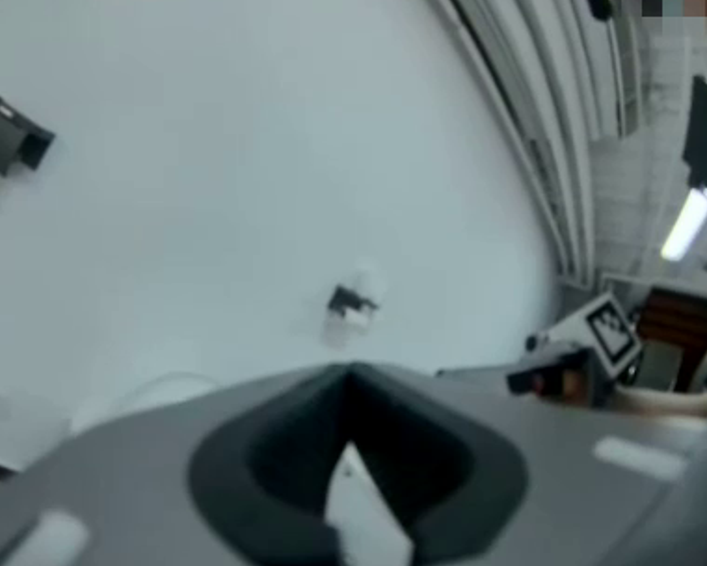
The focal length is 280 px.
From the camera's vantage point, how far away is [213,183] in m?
0.654

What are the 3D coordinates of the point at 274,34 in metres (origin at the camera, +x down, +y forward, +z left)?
(-0.710, 0.595, 0.230)

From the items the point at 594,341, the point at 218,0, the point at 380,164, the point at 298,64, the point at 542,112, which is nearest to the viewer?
the point at 594,341

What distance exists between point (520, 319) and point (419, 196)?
216.9 cm

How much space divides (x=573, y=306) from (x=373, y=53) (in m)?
4.904

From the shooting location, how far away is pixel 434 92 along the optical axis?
1.070m

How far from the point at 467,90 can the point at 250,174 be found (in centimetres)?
128.0

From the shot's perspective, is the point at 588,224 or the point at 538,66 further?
the point at 588,224

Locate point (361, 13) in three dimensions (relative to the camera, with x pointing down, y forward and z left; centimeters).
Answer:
(-96.2, 72.8, -4.0)

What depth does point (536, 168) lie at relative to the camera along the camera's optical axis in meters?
1.856

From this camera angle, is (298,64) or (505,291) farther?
(505,291)

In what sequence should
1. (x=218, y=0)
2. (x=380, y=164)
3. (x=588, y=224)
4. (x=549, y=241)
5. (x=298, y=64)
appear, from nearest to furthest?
(x=218, y=0)
(x=298, y=64)
(x=380, y=164)
(x=588, y=224)
(x=549, y=241)

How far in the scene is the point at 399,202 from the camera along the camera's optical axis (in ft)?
3.635

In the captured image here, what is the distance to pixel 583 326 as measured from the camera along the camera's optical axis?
0.691 feet

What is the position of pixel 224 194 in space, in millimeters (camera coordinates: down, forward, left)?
(-229, 682, 349)

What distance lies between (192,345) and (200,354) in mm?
39

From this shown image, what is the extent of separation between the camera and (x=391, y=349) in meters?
1.352

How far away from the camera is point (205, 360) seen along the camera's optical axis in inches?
31.01

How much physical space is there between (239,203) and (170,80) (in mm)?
372

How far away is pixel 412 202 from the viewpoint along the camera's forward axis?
116.2 cm

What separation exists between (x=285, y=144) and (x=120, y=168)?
1.488 ft

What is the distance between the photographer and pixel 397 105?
0.958 m

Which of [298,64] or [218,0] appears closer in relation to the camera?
[218,0]
